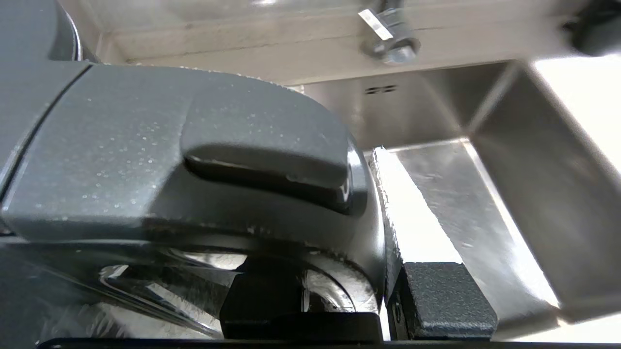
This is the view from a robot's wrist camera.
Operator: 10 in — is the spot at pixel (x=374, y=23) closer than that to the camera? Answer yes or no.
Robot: No
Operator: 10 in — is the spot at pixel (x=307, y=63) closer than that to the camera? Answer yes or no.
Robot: No
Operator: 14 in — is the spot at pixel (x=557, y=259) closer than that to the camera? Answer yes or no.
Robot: No
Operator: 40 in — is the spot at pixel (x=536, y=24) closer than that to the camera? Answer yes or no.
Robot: Yes
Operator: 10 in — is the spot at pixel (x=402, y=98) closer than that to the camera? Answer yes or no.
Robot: No
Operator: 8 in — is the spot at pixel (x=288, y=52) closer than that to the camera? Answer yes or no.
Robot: No
